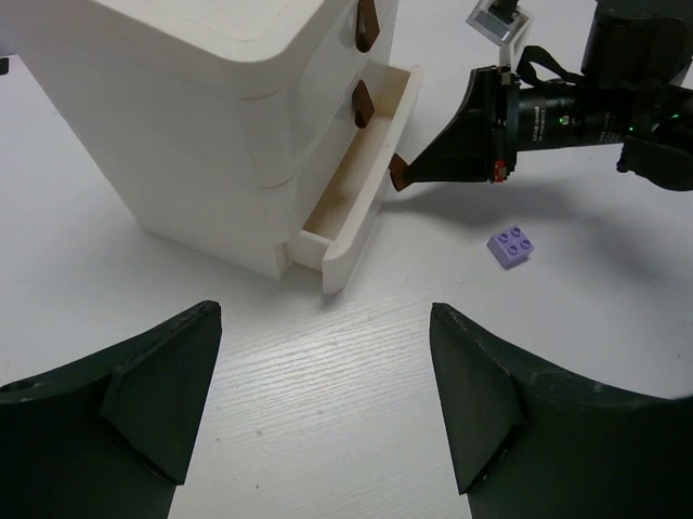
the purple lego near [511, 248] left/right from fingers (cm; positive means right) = 18
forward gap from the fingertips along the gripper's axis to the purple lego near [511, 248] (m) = 0.20
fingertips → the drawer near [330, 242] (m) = 0.22
